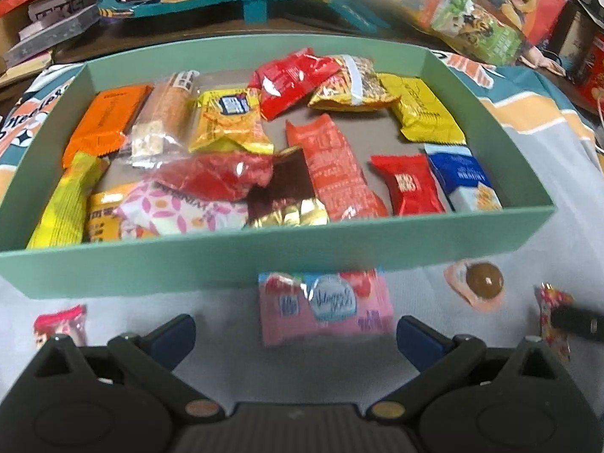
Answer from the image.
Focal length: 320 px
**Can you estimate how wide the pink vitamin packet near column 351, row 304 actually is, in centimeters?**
The pink vitamin packet near column 351, row 304 is approximately 3.5 centimeters in width.

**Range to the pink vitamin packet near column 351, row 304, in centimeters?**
The range from the camera to the pink vitamin packet near column 351, row 304 is 17.4 centimeters.

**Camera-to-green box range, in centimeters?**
Relative to the camera, the green box sits at a depth of 15.4 centimeters.

